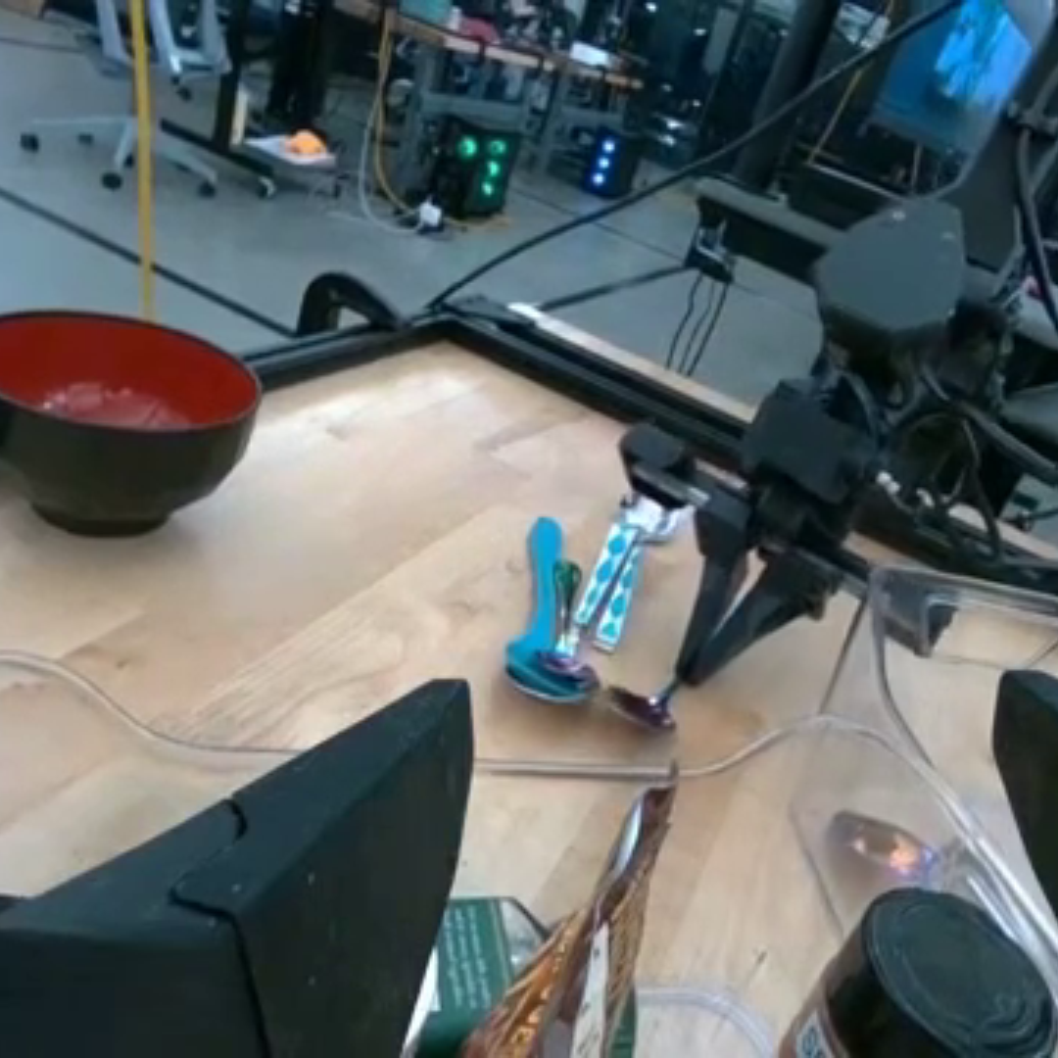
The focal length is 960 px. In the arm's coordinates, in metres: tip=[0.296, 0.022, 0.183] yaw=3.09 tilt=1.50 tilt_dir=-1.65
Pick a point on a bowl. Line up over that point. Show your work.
Bowl: pixel (110, 451)
Where the gripper would land: below the picture
Gap right in the picture: about -0.177 m
Gap up in the picture: about 0.246 m
Picture right, in the arm's axes = (cos(yaw), sin(yaw)) = (cos(3.09), sin(3.09)) = (-0.999, 0.052)
Picture up, in the arm's axes = (-sin(yaw), cos(yaw)) = (-0.052, -0.999)
Move = gap right * picture right + gap up * picture up = -0.177 * (-0.999, 0.052) + 0.246 * (-0.052, -0.999) = (0.164, -0.255) m
New position = tip + move = (0.296, 0.022) + (0.164, -0.255) = (0.460, -0.233) m
Distance to move = sqrt(0.164^2 + (-0.255)^2) = 0.303 m
Lined up already (within 0.02 m)? 0.303 >= 0.02, so no
